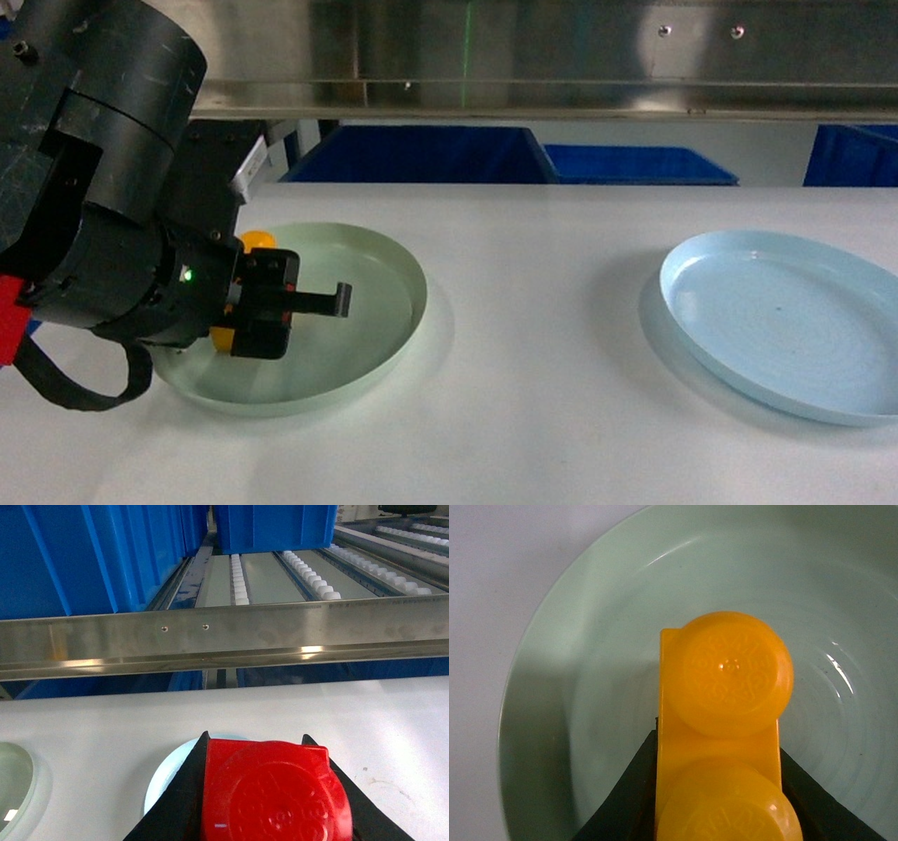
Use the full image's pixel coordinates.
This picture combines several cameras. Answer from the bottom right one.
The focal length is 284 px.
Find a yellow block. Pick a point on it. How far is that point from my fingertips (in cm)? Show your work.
Where the fingertips would meet: pixel (704, 743), depth ≈ 10.0 cm
Yellow block: pixel (726, 736), depth ≈ 6.6 cm
Forward = object depth - fingertip depth = 6.6 - 10.0 = -3.4 cm
Right of the fingertips ≈ 0.2 cm
Down from the fingertips ≈ -0.9 cm
Straight-line distance = sqrt(forward^2 + right^2 + down^2) = sqrt((-3.4)^2 + 0.2^2 + (-0.9)^2) = 3.5 cm
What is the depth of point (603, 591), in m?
0.109
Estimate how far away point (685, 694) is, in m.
0.061
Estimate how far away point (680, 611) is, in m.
0.112
